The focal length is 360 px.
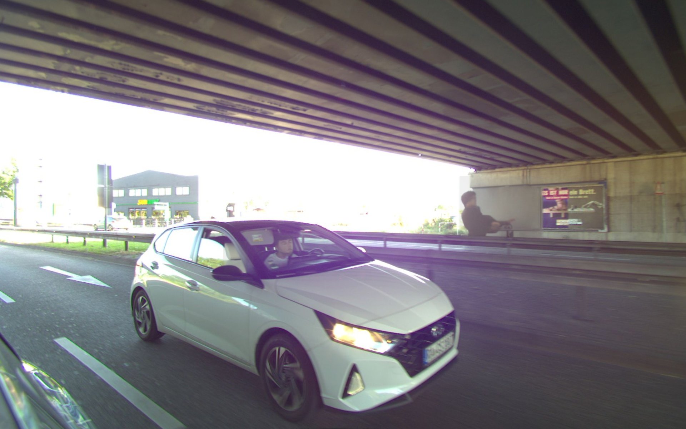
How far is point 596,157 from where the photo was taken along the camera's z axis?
21121mm

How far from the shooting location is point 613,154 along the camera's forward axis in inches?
824

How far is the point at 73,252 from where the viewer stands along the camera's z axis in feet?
44.9

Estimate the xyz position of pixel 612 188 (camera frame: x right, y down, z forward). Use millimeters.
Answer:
(15617, -1349, 20225)

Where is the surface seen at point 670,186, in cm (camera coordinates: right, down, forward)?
(1740, -136, 1865)

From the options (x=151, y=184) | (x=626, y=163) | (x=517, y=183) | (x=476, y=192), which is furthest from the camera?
(x=151, y=184)

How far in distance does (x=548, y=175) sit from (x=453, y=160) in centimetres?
600

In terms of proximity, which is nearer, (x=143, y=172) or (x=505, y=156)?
(x=505, y=156)

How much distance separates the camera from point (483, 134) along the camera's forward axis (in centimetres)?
1577

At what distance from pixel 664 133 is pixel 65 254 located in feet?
85.3

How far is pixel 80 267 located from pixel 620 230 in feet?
82.8

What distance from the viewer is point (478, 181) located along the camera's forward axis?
25.1 meters

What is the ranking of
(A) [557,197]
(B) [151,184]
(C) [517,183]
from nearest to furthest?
(A) [557,197]
(C) [517,183]
(B) [151,184]

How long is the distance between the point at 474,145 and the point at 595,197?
874cm

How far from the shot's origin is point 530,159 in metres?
22.4

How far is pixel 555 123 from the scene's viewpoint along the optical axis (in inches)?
640

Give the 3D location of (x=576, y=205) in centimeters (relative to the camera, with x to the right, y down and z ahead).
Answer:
(1425, -48, 2132)

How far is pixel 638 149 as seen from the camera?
19901 millimetres

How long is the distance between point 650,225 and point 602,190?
278cm

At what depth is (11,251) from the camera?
15.9 meters

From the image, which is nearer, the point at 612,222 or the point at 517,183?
the point at 612,222

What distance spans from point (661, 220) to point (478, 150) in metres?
10.1
